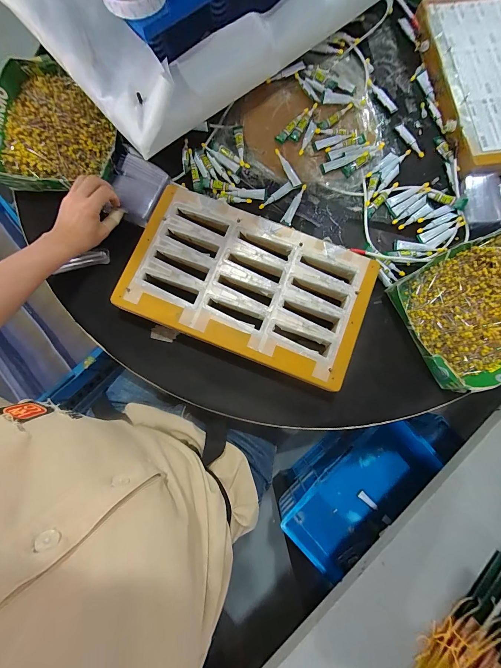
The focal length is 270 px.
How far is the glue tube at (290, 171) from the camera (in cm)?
50.9
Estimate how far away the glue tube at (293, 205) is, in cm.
50.1
